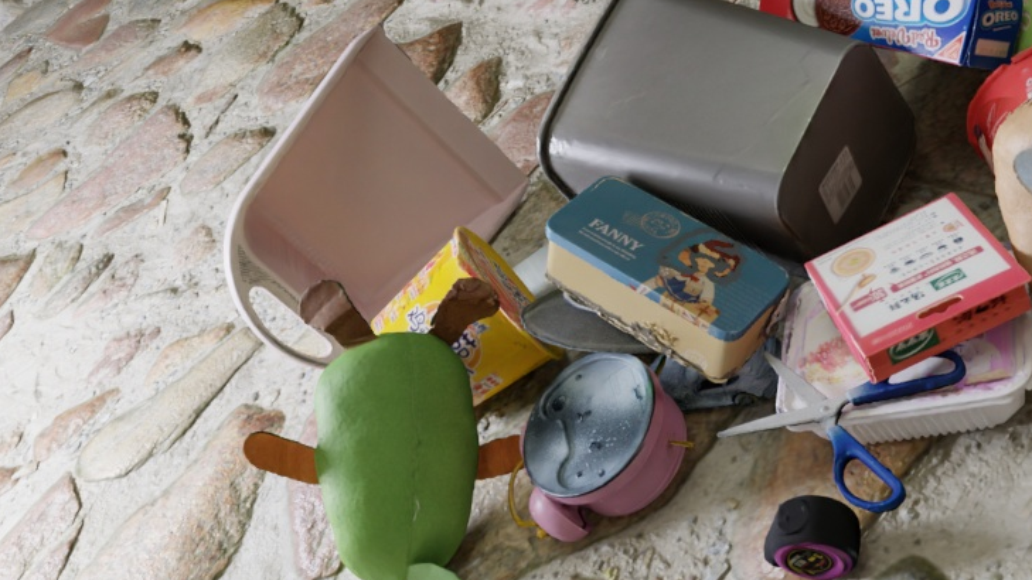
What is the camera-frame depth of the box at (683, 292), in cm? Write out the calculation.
Edge pixels: (546, 222), (765, 336)
Actual size across the view ≈ 17.8 cm
Apparent size = √((765 − 546)² + (336 − 222)²) = 247 px
Focal length ≈ 1300 px
Distance from the camera = focal length × actual size ÷ apparent size = 1300 × 17.8 ÷ 247 = 93.7 cm
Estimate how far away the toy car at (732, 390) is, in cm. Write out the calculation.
Edge pixels: (654, 367), (776, 348)
Actual size across the view ≈ 9.3 cm
Apparent size = √((776 − 654)² + (367 − 348)²) = 123 px
Distance from the camera = focal length × actual size ÷ apparent size = 1300 × 9.3 ÷ 123 = 98.3 cm
